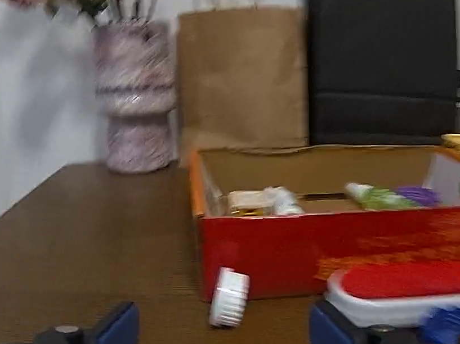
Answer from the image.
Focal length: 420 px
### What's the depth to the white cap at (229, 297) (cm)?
26.2 cm.

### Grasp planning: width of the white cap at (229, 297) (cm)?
2.1 cm.

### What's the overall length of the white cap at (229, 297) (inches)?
1.5 in.

